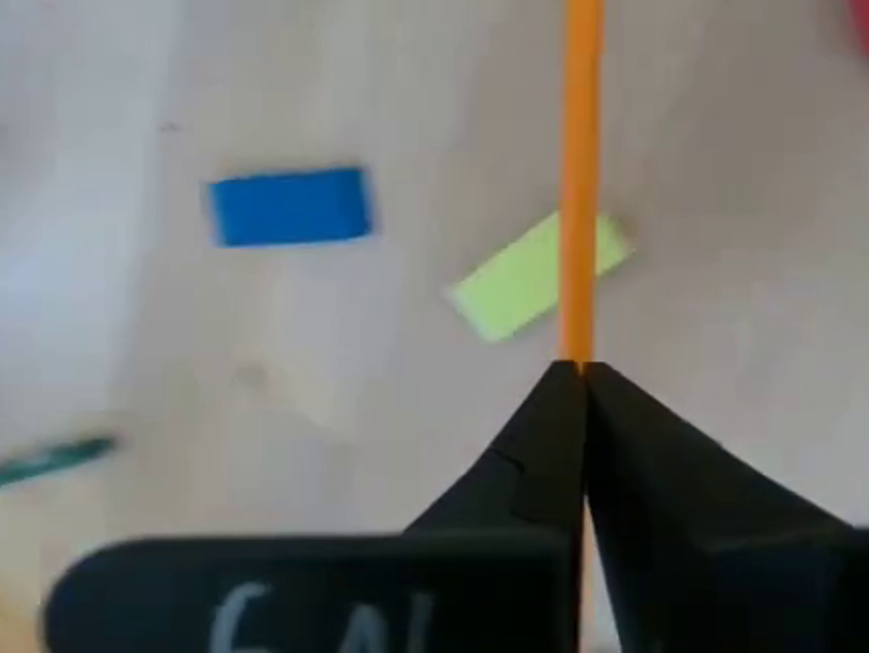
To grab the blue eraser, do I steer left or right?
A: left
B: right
A
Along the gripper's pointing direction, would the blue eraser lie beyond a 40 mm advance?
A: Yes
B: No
A
